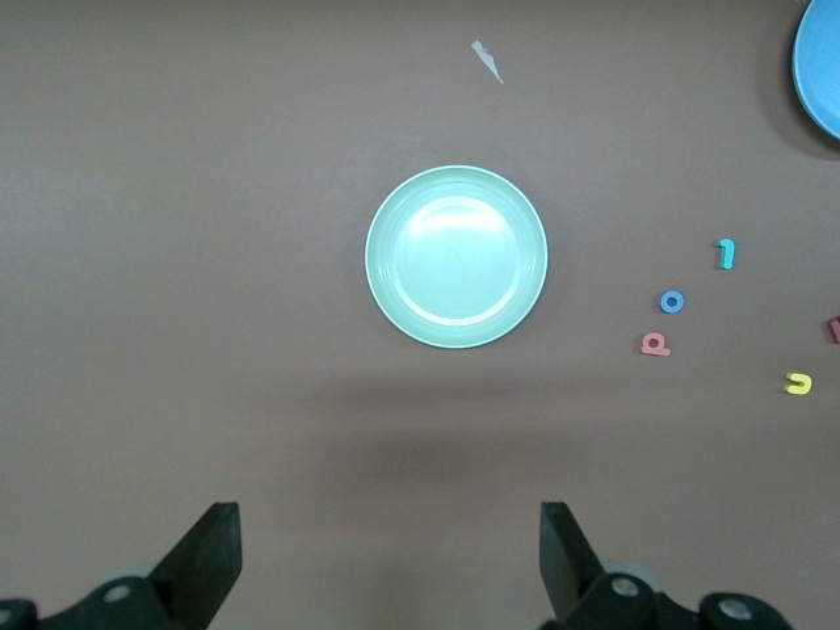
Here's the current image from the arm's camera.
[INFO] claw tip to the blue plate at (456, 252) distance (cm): 42.9
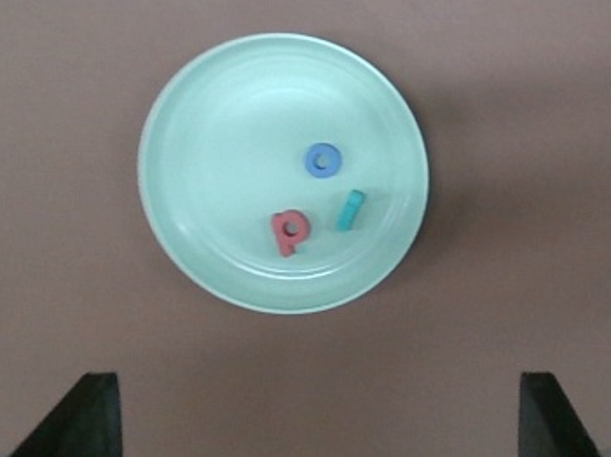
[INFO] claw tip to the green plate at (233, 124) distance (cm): 32.4
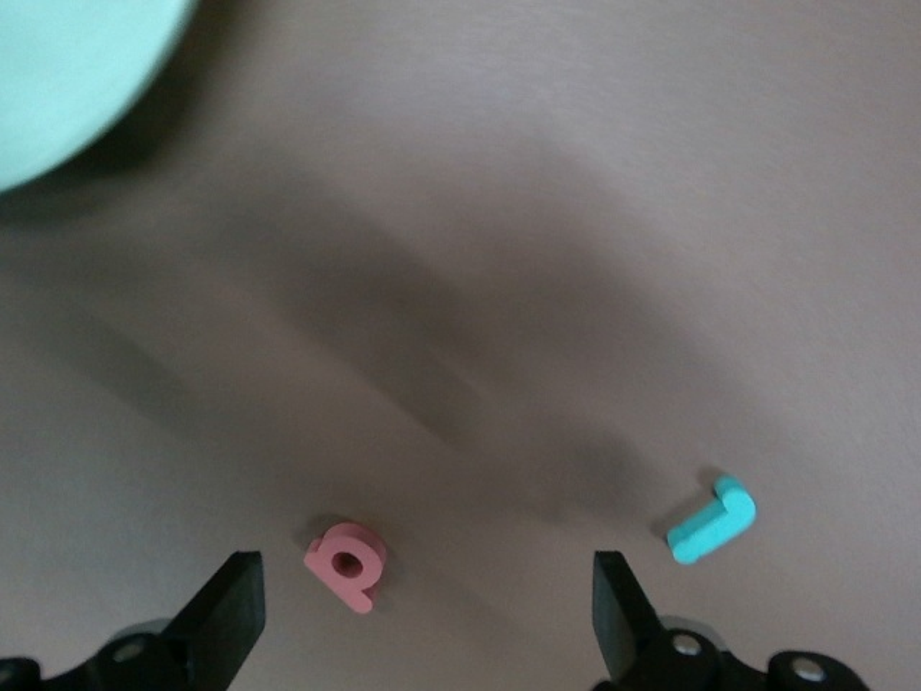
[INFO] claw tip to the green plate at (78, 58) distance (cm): 16.1
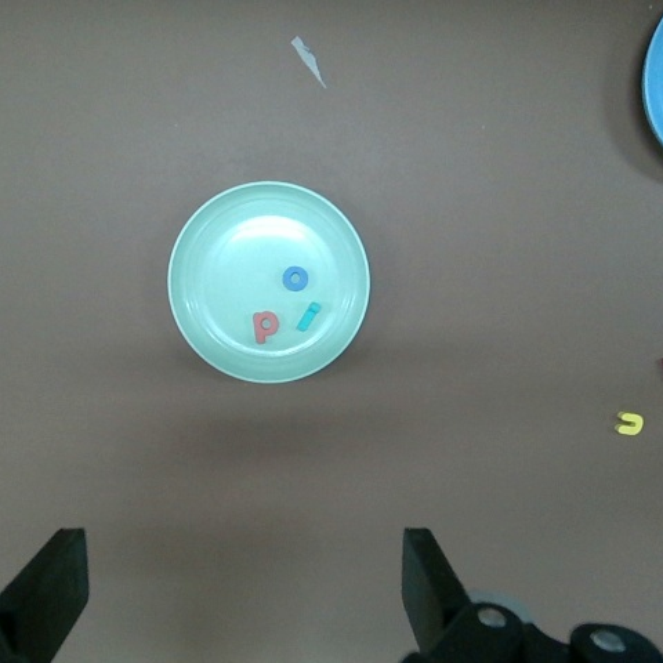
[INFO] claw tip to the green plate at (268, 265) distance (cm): 39.7
